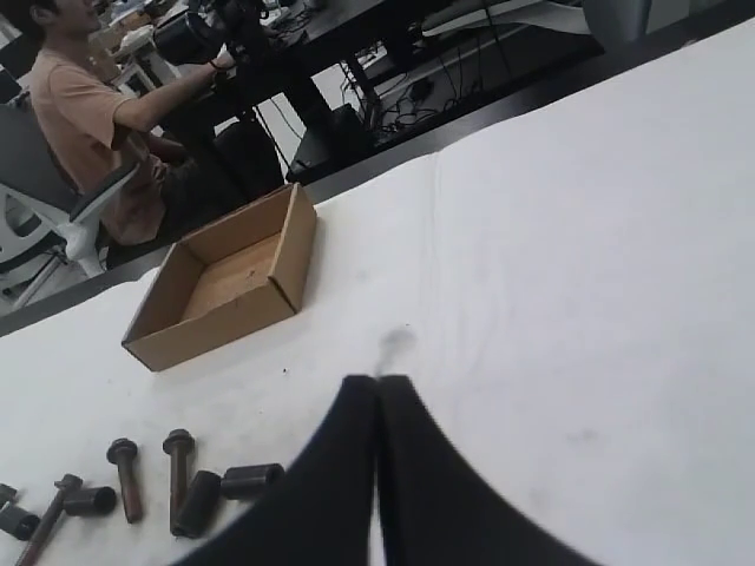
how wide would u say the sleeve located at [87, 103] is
13.7cm.
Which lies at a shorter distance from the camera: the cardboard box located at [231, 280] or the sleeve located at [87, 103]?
The cardboard box.
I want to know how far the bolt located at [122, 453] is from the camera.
41.4cm.
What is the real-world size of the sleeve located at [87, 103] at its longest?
20.4cm.
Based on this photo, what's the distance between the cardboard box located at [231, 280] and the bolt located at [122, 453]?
19.5cm.
